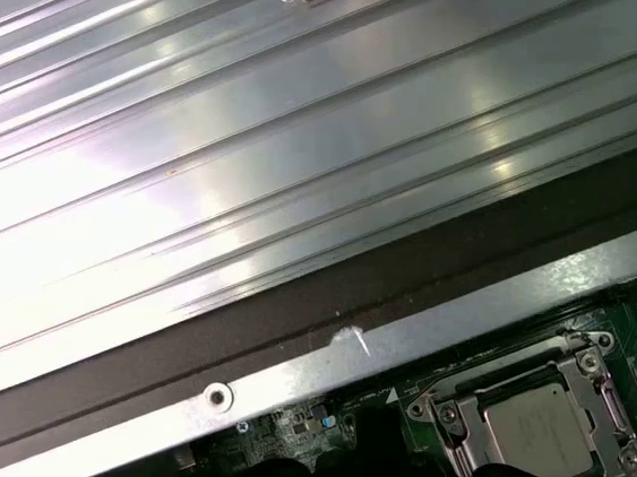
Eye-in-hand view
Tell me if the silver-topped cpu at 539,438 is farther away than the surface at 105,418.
yep
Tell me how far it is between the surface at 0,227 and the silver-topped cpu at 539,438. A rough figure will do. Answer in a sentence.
As the crow flies, the surface at 0,227 to the silver-topped cpu at 539,438 is 308 mm.
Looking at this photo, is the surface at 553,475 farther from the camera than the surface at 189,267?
nope
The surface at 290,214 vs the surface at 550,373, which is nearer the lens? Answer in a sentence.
In the comparison between the surface at 290,214 and the surface at 550,373, the closer to the camera is the surface at 550,373.
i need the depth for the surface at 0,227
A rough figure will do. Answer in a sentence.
The range from the camera to the surface at 0,227 is 261 mm.
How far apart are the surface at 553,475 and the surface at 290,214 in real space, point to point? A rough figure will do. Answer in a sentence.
The Euclidean distance from the surface at 553,475 to the surface at 290,214 measures 179 mm.
